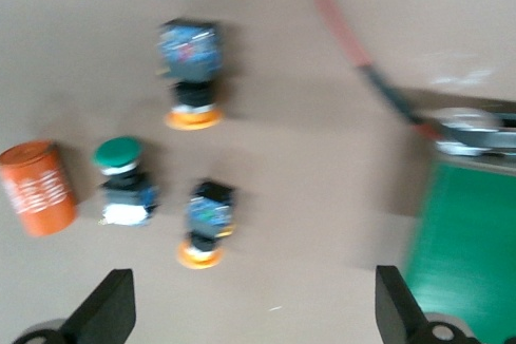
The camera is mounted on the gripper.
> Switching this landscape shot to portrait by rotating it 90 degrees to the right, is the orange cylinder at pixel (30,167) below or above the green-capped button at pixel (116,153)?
above
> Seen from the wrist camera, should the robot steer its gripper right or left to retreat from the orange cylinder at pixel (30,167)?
right
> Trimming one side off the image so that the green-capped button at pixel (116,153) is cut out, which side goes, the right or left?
left
